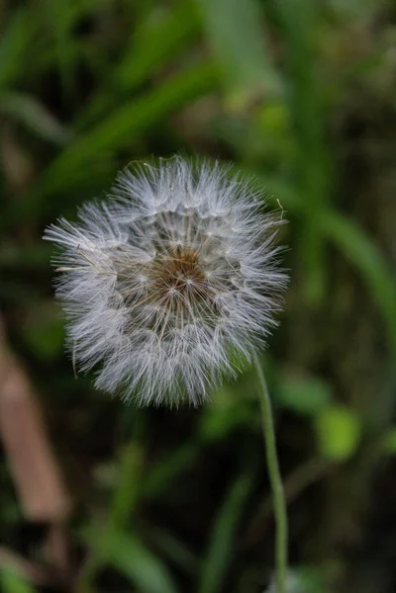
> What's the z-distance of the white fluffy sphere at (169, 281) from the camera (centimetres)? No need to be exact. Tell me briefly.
Roughly 20 centimeters from the viewpoint.
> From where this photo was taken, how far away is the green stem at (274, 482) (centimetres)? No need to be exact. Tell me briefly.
18 centimeters, roughly.
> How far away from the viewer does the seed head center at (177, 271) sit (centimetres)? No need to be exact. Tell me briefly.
Its depth is about 20 centimeters.
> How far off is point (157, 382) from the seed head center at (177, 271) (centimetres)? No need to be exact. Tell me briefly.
Roughly 2 centimeters.
